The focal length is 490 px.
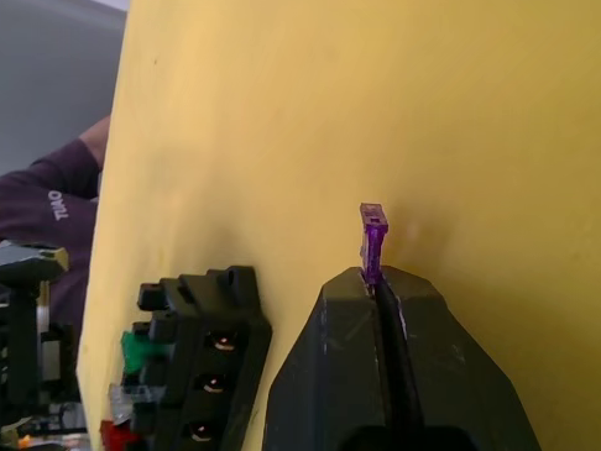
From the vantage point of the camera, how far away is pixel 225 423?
159mm

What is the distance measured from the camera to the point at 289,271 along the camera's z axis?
0.475ft

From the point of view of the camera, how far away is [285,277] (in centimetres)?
14.8

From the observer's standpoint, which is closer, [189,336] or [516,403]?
[516,403]

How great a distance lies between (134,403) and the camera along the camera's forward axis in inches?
6.14

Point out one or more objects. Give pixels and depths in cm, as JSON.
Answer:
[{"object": "person", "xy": [6, 209], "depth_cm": 93.6}, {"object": "purple fuse", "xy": [374, 237], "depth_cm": 9.3}]

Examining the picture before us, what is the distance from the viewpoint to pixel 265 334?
0.498ft

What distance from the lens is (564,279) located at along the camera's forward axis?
0.236ft

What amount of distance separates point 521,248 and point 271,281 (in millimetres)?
91

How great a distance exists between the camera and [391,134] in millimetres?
108

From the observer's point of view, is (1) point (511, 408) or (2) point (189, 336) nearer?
(1) point (511, 408)

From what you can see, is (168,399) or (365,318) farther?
(168,399)

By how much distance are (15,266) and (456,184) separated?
7.42 inches

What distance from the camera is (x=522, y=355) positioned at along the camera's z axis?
7.6 cm

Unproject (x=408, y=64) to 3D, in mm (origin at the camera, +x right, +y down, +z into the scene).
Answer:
(24, -35, 105)

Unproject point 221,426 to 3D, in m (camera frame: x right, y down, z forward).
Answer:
(-0.026, 0.067, 0.159)

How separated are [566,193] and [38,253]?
7.79 inches
